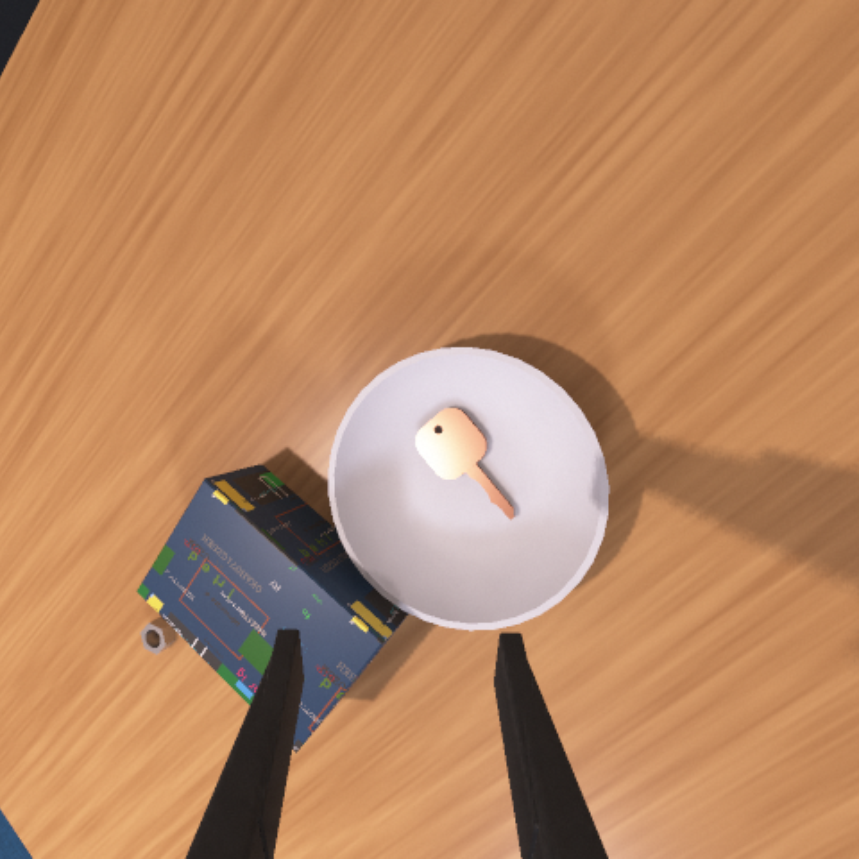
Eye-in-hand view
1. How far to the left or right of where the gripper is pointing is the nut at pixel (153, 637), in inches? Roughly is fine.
6 inches left
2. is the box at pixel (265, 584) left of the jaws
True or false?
True
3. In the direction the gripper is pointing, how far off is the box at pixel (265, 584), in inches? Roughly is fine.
Around 4 inches
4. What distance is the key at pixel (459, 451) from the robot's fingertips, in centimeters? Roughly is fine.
Around 14 centimeters
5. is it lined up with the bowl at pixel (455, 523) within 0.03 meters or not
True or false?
False
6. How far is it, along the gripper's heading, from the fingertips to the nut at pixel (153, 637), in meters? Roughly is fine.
Around 0.15 meters
